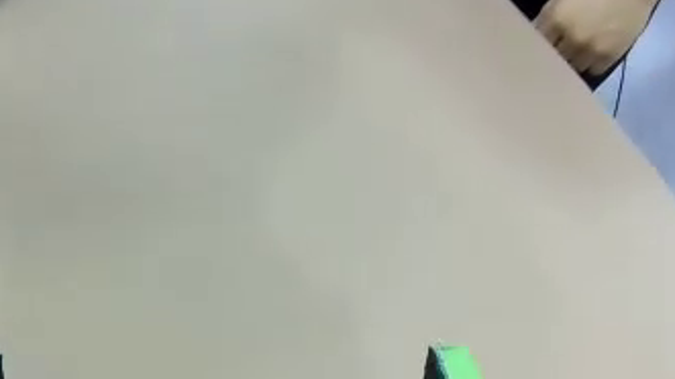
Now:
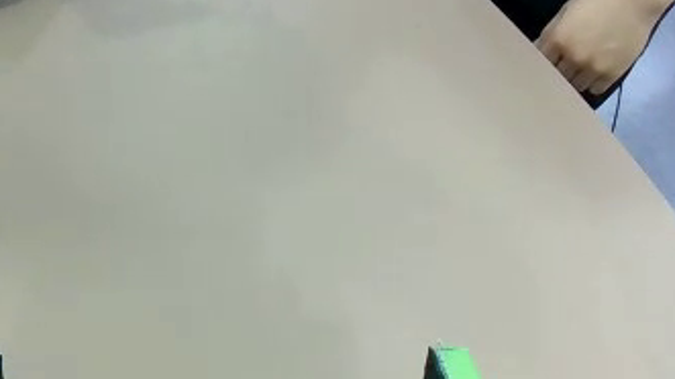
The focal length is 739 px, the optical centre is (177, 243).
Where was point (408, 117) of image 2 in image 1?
[407, 104]
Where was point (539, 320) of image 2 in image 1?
[539, 312]
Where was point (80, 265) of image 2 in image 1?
[76, 264]
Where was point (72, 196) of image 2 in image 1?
[67, 193]
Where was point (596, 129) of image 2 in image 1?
[596, 113]
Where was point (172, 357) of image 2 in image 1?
[168, 356]
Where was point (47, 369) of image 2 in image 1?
[44, 371]
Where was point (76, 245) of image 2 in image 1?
[71, 243]
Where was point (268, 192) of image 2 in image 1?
[265, 185]
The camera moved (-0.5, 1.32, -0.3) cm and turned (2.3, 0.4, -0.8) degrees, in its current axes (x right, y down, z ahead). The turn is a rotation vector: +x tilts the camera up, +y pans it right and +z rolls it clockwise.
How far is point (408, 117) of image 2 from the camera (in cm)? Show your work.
Same point in image 1: (407, 104)
Lens distortion: too large to triangulate
Depth ~ 46.7 cm
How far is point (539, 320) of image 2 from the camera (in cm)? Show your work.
Same point in image 1: (539, 312)
Lens distortion: too large to triangulate
Depth ~ 38.4 cm
